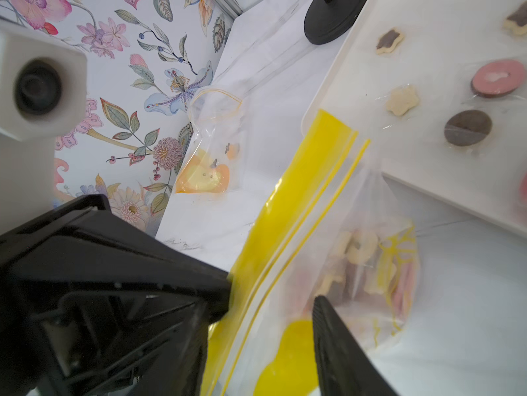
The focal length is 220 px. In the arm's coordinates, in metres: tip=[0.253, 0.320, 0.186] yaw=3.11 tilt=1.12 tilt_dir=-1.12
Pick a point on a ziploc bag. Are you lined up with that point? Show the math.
Ziploc bag: pixel (210, 172)
Going straight down, the gripper lands at: (258, 316)
Gap right in the image ≈ -0.250 m
Gap up in the image ≈ 0.224 m
Image right, in the arm's axes = (cos(yaw), sin(yaw)) = (cos(3.11), sin(3.11)) = (-1.000, 0.032)
Image up, in the arm's axes = (-sin(yaw), cos(yaw)) = (-0.032, -1.000)
Move = gap right * image right + gap up * image up = -0.250 * (-1.000, 0.032) + 0.224 * (-0.032, -1.000) = (0.243, -0.232) m
Goal = tip + move = (0.253, 0.320) + (0.243, -0.232) = (0.496, 0.088) m
Length of the move = sqrt(0.243^2 + (-0.232)^2) = 0.336 m
Lined up (within 0.02 m)? 0.336 >= 0.02, so no
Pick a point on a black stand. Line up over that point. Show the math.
Black stand: pixel (331, 15)
Going straight down, the gripper lands at: (258, 316)
Gap right in the image ≈ 0.021 m
Gap up in the image ≈ 0.384 m
Image right, in the arm's axes = (cos(yaw), sin(yaw)) = (cos(3.11), sin(3.11)) = (-1.000, 0.032)
Image up, in the arm's axes = (-sin(yaw), cos(yaw)) = (-0.032, -1.000)
Move = gap right * image right + gap up * image up = 0.021 * (-1.000, 0.032) + 0.384 * (-0.032, -1.000) = (-0.033, -0.383) m
Goal = tip + move = (0.253, 0.320) + (-0.033, -0.383) = (0.220, -0.063) m
Length of the move = sqrt((-0.033)^2 + (-0.383)^2) = 0.384 m
Lined up before the move (within 0.02 m)? 0.384 >= 0.02, so no
